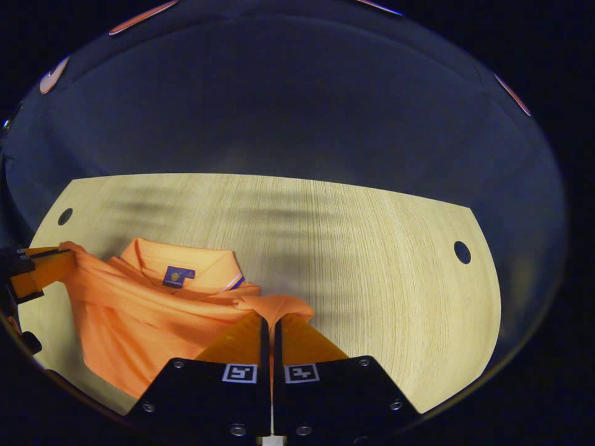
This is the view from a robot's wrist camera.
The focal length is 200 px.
Where along the depth axis is the point at <273, 279>, counting from the camera? 25.2cm
Need the closer of the point at <419, 229> and the point at <307, 122> to the camera. the point at <307, 122>
which one closer to camera, the point at <166, 92> or the point at <418, 240>? the point at <166, 92>
Can you tell if the point at <362, 330> is more than 38cm away from the camera? (Y/N) N
What is the true 3D distance from the point at <194, 292> to the point at <419, 229>? 39.8cm
Find the depth of the point at <194, 292>. 20.9cm
In the actual world, the point at <362, 330> is how far from the point at <166, 92>? 41.8cm
